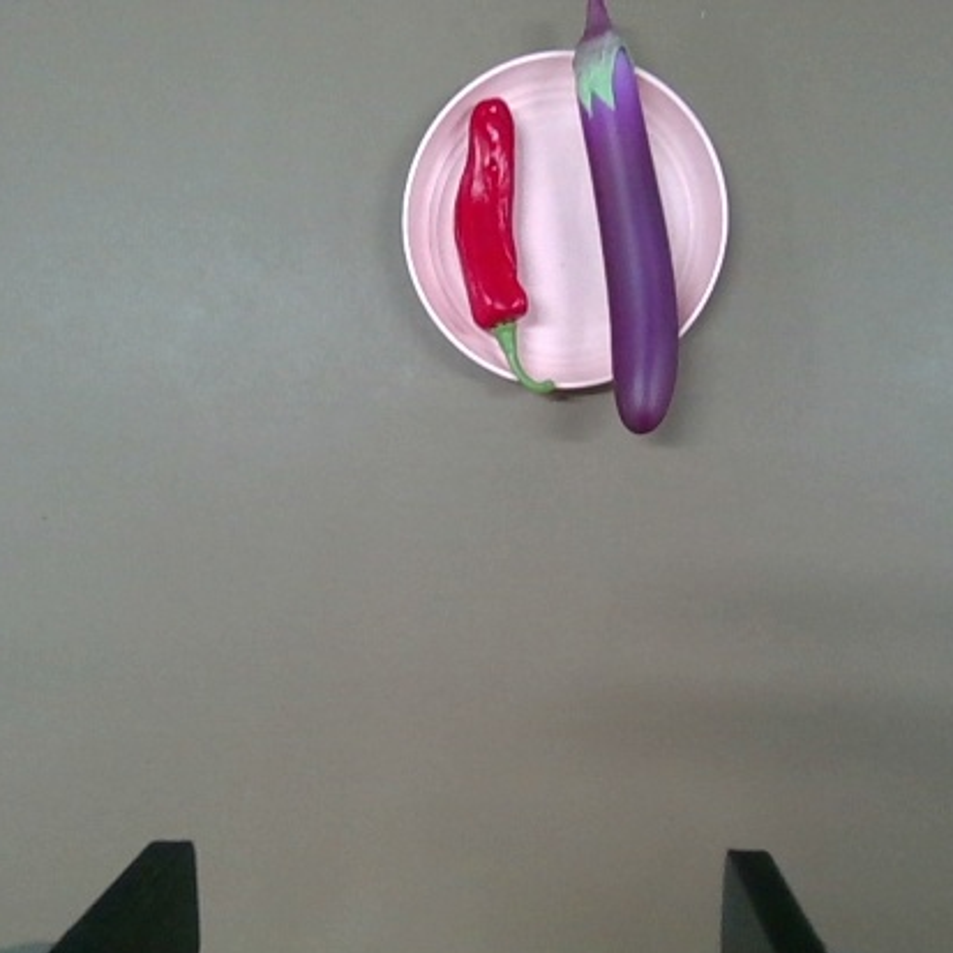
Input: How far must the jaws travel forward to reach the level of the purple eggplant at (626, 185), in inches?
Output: Approximately 14.2 in.
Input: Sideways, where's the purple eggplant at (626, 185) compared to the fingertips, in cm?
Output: Right by 7.1 cm.
